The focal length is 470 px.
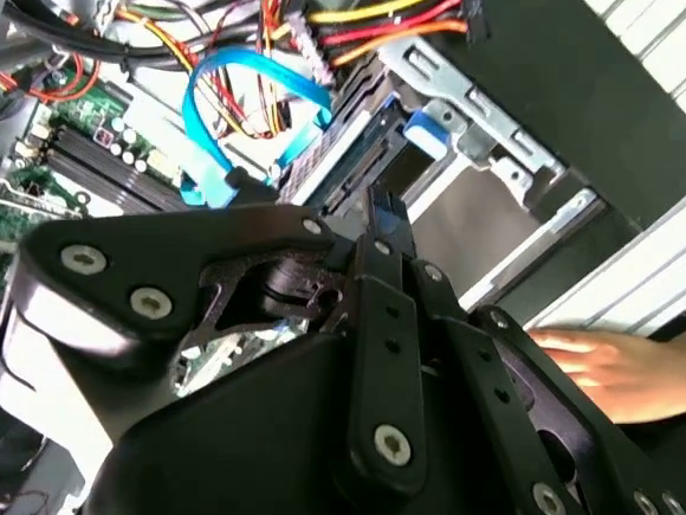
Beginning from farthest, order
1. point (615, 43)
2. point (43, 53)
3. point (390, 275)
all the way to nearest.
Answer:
point (43, 53) > point (615, 43) > point (390, 275)

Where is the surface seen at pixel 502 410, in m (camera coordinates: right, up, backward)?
(0.028, -0.027, -0.082)

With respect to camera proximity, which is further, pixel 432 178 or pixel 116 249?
pixel 432 178

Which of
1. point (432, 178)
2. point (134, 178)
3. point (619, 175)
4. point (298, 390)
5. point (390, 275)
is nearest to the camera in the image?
point (298, 390)

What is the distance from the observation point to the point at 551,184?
16.9cm

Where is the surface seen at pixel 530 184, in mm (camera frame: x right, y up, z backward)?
(72, 28, -177)

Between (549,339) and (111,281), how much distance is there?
1.381 ft

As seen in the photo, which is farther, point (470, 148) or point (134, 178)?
point (134, 178)

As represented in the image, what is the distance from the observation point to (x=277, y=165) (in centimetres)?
26.3

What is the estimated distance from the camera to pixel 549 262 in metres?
0.180

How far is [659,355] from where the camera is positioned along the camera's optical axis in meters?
0.423

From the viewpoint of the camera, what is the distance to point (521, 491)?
0.220 ft

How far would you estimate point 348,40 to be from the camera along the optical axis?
139 millimetres

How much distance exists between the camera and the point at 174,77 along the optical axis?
11.98 inches

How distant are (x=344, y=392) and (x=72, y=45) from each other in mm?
243

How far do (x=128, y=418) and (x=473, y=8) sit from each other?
4.75 inches

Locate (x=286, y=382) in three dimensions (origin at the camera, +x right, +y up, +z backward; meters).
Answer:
(-0.009, -0.020, -0.076)

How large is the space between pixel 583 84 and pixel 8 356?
16.3 centimetres

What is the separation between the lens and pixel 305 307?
4.52 inches

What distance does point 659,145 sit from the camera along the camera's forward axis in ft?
0.505

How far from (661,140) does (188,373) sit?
15.69 inches

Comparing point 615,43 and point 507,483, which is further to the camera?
point 615,43

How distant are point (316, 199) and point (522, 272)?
0.088m
